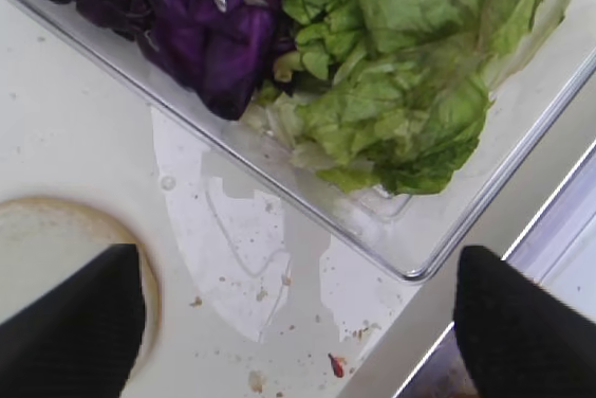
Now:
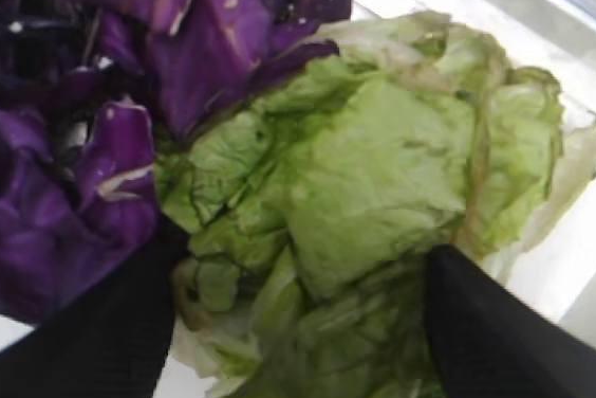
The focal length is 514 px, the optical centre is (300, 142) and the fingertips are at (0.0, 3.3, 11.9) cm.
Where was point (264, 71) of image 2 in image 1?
out of view
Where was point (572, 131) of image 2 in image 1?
out of view
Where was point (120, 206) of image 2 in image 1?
[252, 13]
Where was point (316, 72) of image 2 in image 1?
out of view
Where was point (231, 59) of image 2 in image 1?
out of view
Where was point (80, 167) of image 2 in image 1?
out of view
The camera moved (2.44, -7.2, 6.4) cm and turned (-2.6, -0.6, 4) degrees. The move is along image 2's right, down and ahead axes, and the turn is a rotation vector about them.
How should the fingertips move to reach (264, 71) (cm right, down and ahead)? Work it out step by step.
Same point in image 1: out of view, so can't triangulate
Depth ≈ 11.7 cm
Right of the camera = (x − centre x) × depth ÷ focal length = (264 − 300) × 11.7 ÷ 514 = -0.8 cm
Down from the camera = (y − centre y) × depth ÷ focal length = (71 − 142) × 11.7 ÷ 514 = -1.6 cm
Offset = (right, down, depth) − fingertips = (-0.8, -1.6, 11.7) − (0.0, 3.3, 11.9) = (-0.8, -4.9, -0.2) cm
Between the fingers? no
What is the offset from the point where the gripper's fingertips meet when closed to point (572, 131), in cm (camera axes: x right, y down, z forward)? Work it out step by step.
Same point in image 1: out of view, so can't triangulate
Depth ≈ 13.0 cm
Right of the camera = (x − centre x) × depth ÷ focal length = (572 − 300) × 13.0 ÷ 514 = 6.9 cm
Down from the camera = (y − centre y) × depth ÷ focal length = (131 − 142) × 13.0 ÷ 514 = -0.3 cm
Offset = (right, down, depth) − fingertips = (6.9, -0.3, 13.0) − (0.0, 3.3, 11.9) = (6.9, -3.6, 1.1) cm
Between the fingers? no
